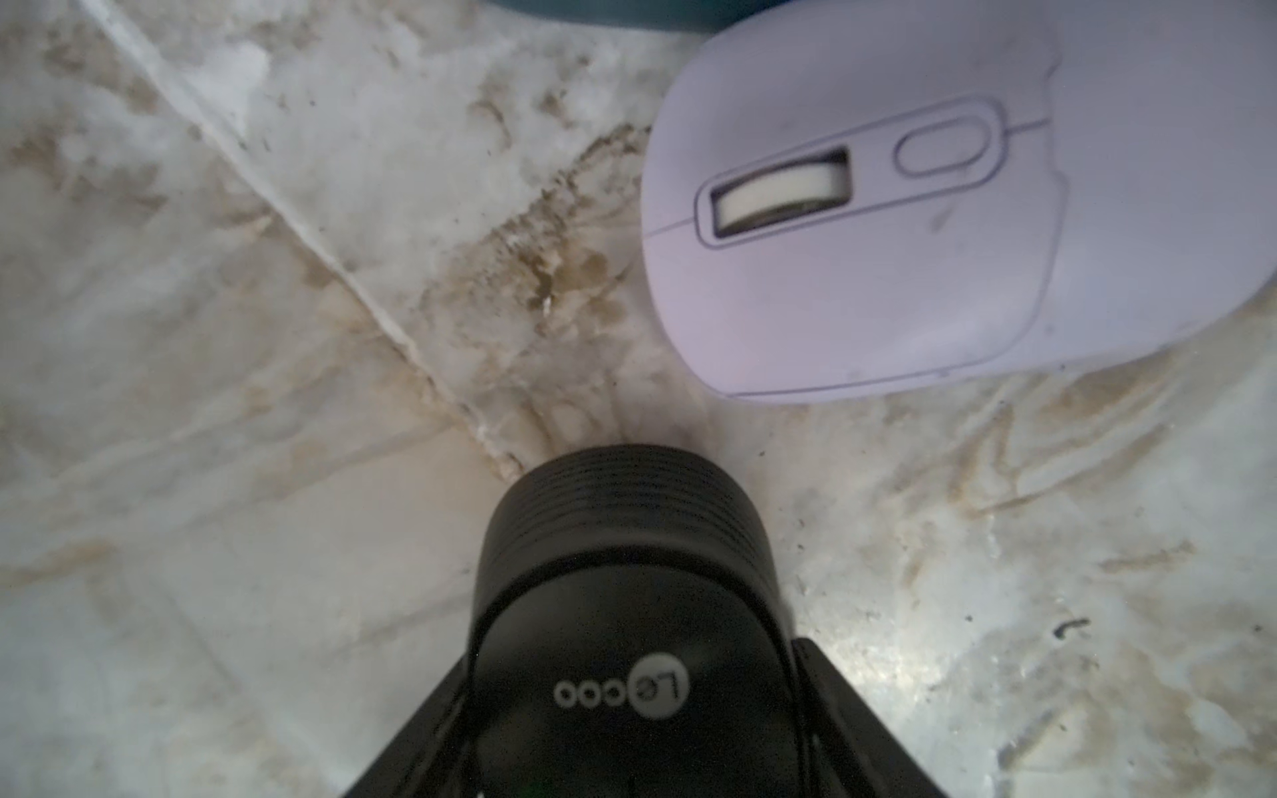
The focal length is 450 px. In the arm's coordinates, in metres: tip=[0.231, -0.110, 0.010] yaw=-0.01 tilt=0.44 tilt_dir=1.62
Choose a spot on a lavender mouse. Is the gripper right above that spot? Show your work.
Lavender mouse: at (898, 207)
Going straight down, the gripper lands at: (631, 669)
Gap right in the picture ≈ 0.036 m
Gap up in the picture ≈ 0.076 m
Picture right, in the arm's axes = (cos(yaw), sin(yaw)) = (cos(-0.01), sin(-0.01)) = (1.000, -0.010)
Picture up, in the arm's axes = (-sin(yaw), cos(yaw)) = (0.010, 1.000)
Move = gap right · picture right + gap up · picture up = 0.036 · (1.000, -0.010) + 0.076 · (0.010, 1.000) = (0.037, 0.076) m
Goal = tip + move = (0.231, -0.110) + (0.037, 0.076) = (0.268, -0.034) m
Length of the move = √(0.037² + 0.076²) = 0.085 m
Lined up (within 0.02 m)? 0.085 ≥ 0.02, so no
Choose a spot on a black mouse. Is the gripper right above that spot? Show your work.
Black mouse: at (622, 587)
Going straight down, the gripper lands at: (631, 669)
Gap right in the picture ≈ 0.000 m
Gap up in the picture ≈ 0.026 m
Picture right, in the arm's axes = (cos(yaw), sin(yaw)) = (cos(-0.01), sin(-0.01)) = (1.000, -0.010)
Picture up, in the arm's axes = (-sin(yaw), cos(yaw)) = (0.010, 1.000)
Move = gap right · picture right + gap up · picture up = 0.000 · (1.000, -0.010) + 0.026 · (0.010, 1.000) = (0.000, 0.026) m
Goal = tip + move = (0.231, -0.110) + (0.000, 0.026) = (0.231, -0.084) m
Length of the move = √(0.000² + 0.026²) = 0.026 m
Lined up (within 0.02 m)? 0.026 ≥ 0.02, so no
